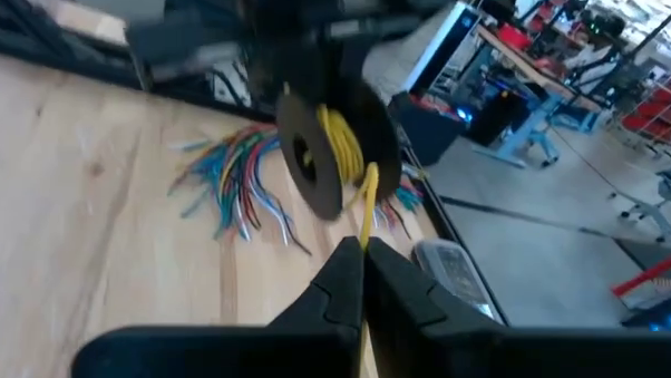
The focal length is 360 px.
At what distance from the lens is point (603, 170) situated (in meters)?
4.46

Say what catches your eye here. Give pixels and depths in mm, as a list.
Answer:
- spool (311, 161): 191 mm

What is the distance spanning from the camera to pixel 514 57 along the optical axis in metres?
2.84

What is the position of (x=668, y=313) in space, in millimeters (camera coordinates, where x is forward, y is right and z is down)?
(2063, 1873, 704)

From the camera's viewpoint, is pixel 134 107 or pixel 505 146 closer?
pixel 134 107

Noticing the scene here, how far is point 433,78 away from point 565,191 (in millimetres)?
2036

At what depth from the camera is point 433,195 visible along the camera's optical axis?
0.57 metres

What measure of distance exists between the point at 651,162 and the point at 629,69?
1997 mm

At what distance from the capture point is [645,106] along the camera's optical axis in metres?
4.16

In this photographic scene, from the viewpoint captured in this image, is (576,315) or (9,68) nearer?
(9,68)

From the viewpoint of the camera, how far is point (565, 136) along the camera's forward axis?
15.273ft

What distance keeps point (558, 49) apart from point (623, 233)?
1791 millimetres

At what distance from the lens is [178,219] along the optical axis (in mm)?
342

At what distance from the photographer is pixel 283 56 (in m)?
0.18

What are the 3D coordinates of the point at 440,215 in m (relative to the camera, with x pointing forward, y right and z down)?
(0.533, 0.154, 0.039)

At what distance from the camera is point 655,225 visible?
3765mm

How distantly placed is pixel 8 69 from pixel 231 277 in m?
0.33

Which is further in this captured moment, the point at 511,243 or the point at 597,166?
the point at 597,166
